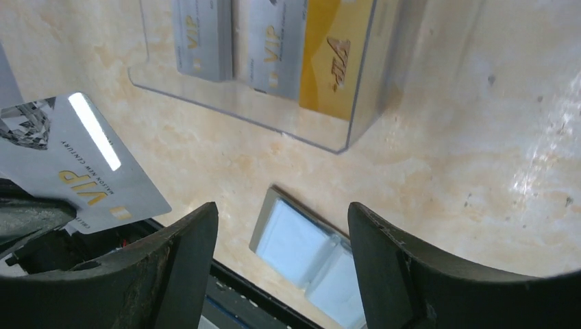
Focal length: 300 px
[request] Depth of point (x=33, y=45) from the viewer? Tell me briefly.
[reply] The depth is 0.453 m.
[request] Camera-wise, point (x=242, y=113) or point (x=414, y=279), which is closer? Tell me briefly.
[reply] Point (x=414, y=279) is nearer the lens.
[request] distance from camera to point (x=343, y=36)? Tell me briefly.
[reply] Maybe 0.182 m.
[request] Measure point (x=467, y=173) to point (x=64, y=224), straight line. Tell me briefly.
[reply] The distance is about 0.242 m.
